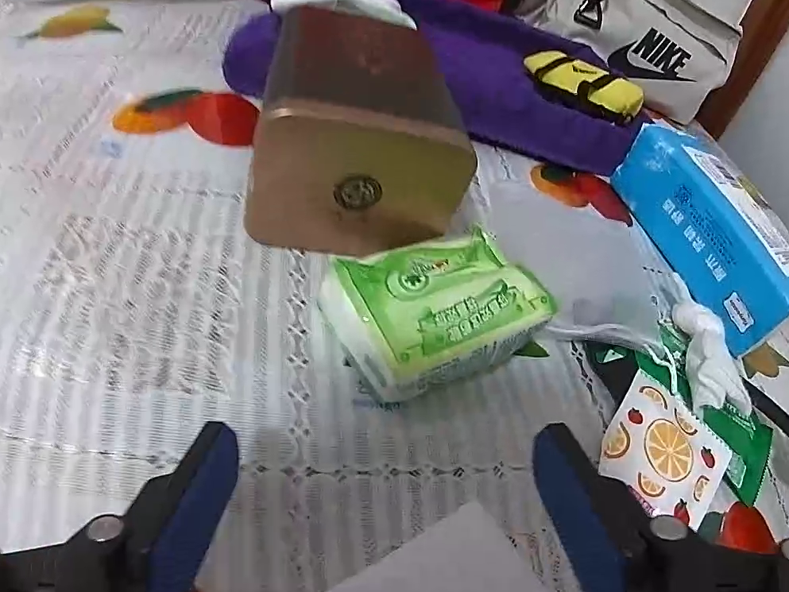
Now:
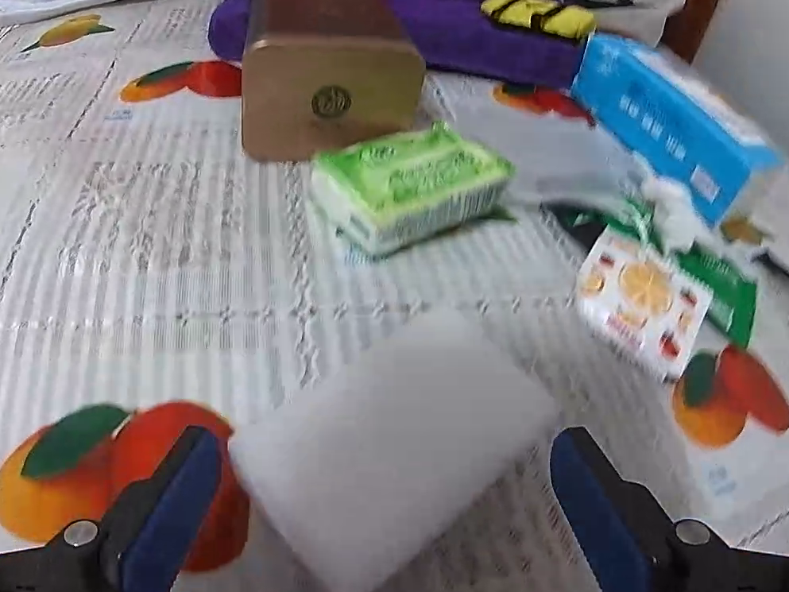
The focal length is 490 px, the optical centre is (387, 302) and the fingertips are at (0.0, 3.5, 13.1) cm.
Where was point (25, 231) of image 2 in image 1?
out of view
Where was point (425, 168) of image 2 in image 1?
[462, 306]
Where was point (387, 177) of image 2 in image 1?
[417, 317]
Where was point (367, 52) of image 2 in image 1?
[407, 138]
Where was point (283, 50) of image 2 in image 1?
[308, 122]
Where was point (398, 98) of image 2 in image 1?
[435, 197]
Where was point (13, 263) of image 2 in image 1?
out of view
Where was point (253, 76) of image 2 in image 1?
[269, 144]
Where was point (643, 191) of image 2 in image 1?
[675, 315]
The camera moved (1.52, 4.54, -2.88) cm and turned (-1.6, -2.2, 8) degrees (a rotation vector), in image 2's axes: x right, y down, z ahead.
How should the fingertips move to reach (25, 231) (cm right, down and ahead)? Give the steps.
Match in image 1: out of view, so can't triangulate
Depth ~ 16.7 cm
Right of the camera ~ -15.5 cm
Down from the camera ~ -3.0 cm
Offset = (right, down, depth) - fingertips = (-15.5, -3.0, 16.7) - (0.0, 3.5, 13.1) = (-15.5, -6.5, 3.6) cm
Would the fingertips close on that exact spot? no
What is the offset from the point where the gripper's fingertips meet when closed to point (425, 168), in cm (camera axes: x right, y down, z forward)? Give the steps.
Match in image 1: (462, 306)
Lens distortion: small
With the camera's turn undone = (462, 306) rotated by (1.6, 2.2, -8) degrees = (480, 280)
Shift in y = 280 - 168 = 112 px
Pixels from centre = 280 - 302 = -22 px
Depth = (focal length * move down - pixels from centre * move ahead) / shift = (490 * 4.54 - (-22) * (-2.88)) / 112 = (2224.6 - 63.36) / 112 = 2161.24 / 112 = 19.3 cm
Right of the camera ~ 1.6 cm
Down from the camera ~ -5.4 cm
Offset = (right, down, depth) - fingertips = (1.6, -5.4, 19.3) - (0.0, 3.5, 13.1) = (1.6, -8.9, 6.2) cm
Would the fingertips close on that exact spot? no
